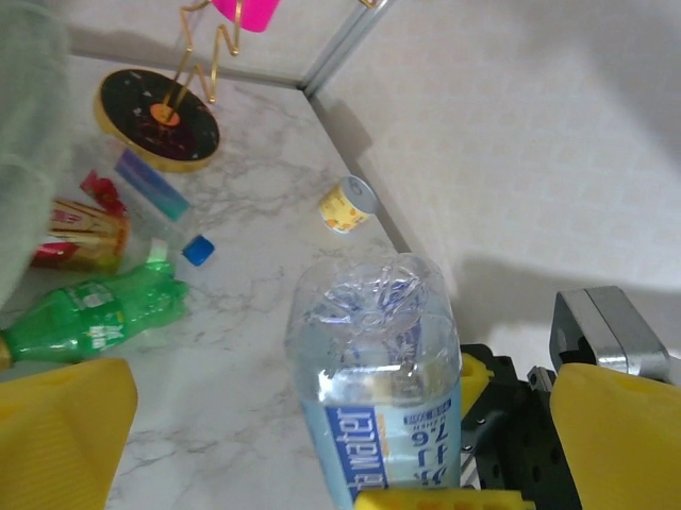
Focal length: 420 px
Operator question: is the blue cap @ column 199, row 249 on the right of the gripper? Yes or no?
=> no
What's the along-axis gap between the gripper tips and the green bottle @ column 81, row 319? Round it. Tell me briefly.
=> I'd say 18 cm.
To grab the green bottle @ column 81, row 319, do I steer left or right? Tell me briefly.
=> Should be left.
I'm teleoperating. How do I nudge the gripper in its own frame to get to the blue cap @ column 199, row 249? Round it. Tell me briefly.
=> Move 16 cm left, 14 cm down and 32 cm forward.
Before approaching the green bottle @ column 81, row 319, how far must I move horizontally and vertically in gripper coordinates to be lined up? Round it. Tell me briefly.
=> The gripper should go 20 cm left and 13 cm down.
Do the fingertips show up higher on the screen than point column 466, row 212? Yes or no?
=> No.
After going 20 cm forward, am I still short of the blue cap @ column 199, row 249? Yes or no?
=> yes
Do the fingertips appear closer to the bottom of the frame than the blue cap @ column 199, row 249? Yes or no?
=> Yes.
